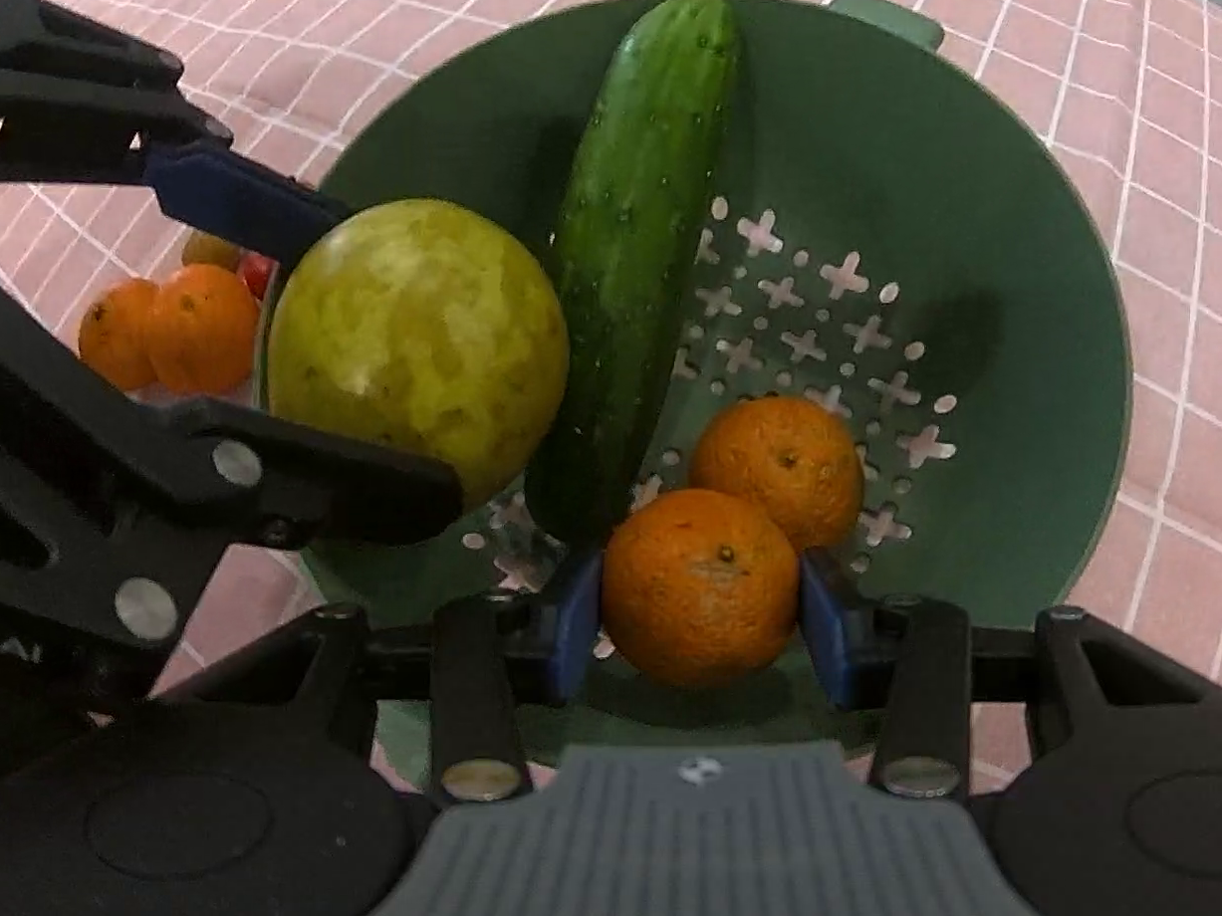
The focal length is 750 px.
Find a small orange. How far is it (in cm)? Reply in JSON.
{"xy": [700, 572], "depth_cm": 12.7}
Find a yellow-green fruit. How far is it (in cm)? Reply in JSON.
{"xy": [417, 330], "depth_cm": 12.3}
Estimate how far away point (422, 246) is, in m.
0.128
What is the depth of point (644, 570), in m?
0.129
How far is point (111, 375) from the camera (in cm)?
20.6
